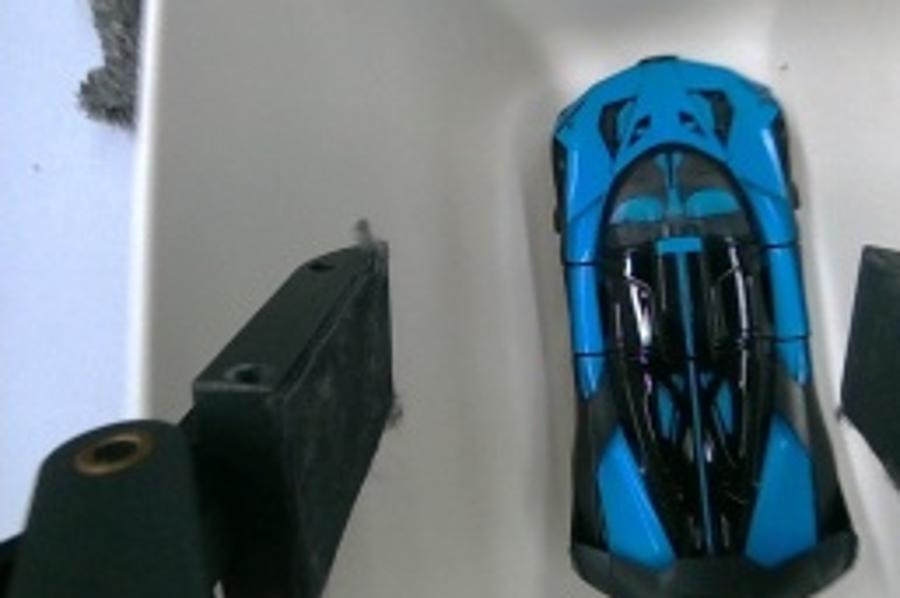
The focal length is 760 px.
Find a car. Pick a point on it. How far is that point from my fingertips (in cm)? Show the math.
Where the fingertips would meet: pixel (605, 282), depth ≈ 11.2 cm
Car: pixel (712, 536), depth ≈ 18.4 cm
Ahead = object depth - fingertip depth = 18.4 - 11.2 = 7.2 cm
Right of the fingertips ≈ 3.2 cm
Down from the fingertips ≈ 6.6 cm
Straight-line distance = sqrt(ahead^2 + right^2 + down^2) = sqrt(7.2^2 + 3.2^2 + 6.6^2) = 10.3 cm
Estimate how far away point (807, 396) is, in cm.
19.2
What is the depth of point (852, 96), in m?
0.237
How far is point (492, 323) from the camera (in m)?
0.239
